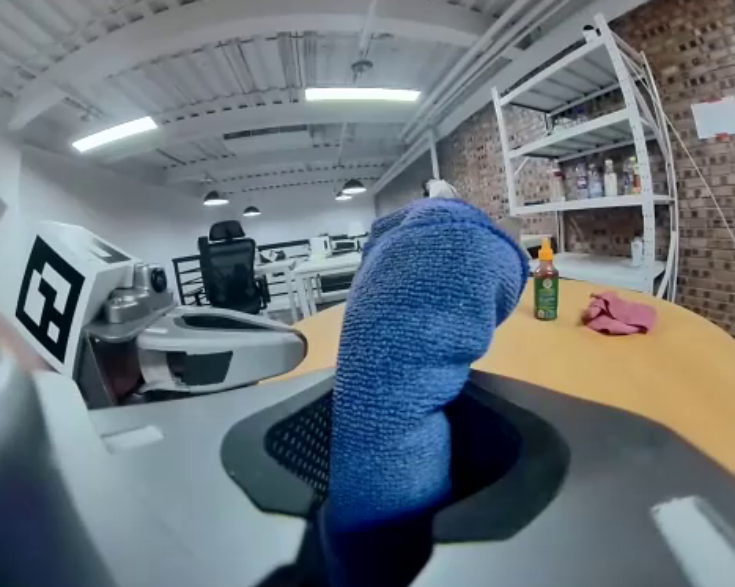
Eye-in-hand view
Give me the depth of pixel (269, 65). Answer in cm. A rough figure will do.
189 cm.
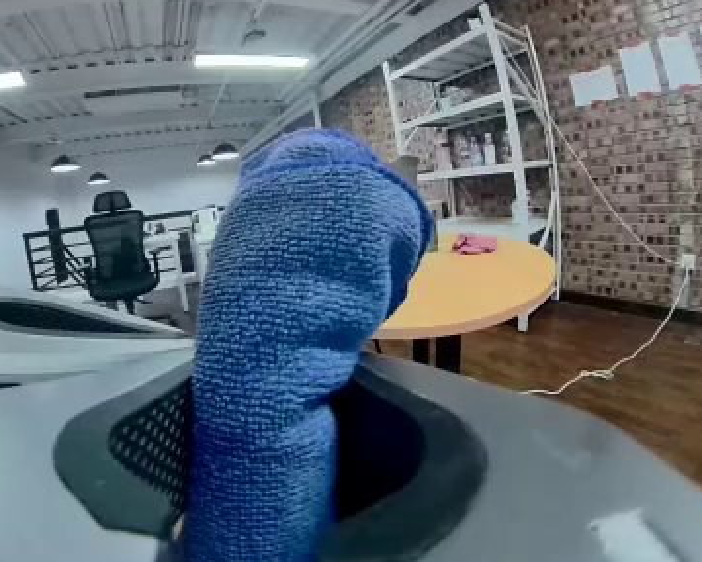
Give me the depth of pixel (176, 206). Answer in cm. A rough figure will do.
466 cm.
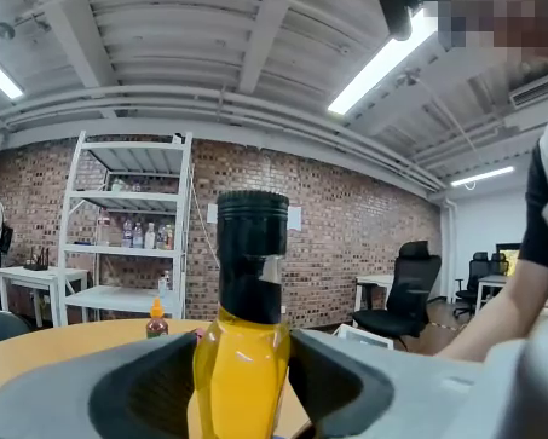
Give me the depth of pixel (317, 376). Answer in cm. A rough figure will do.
7 cm.
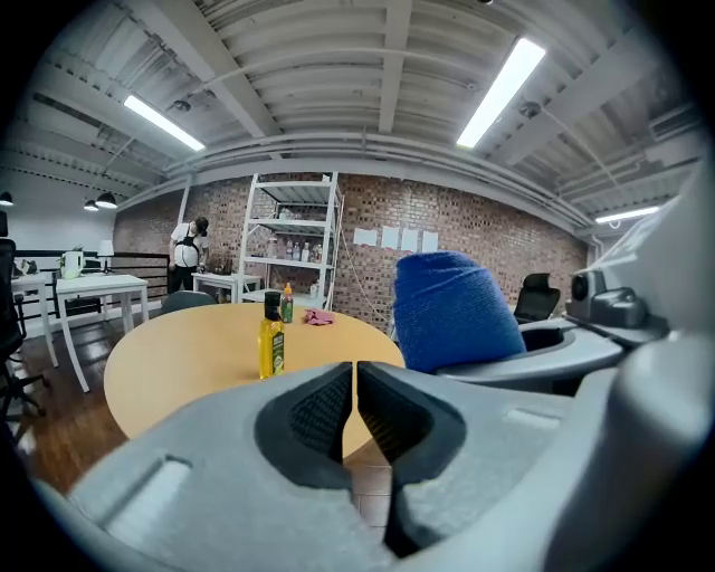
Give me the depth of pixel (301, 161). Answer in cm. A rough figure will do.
219 cm.
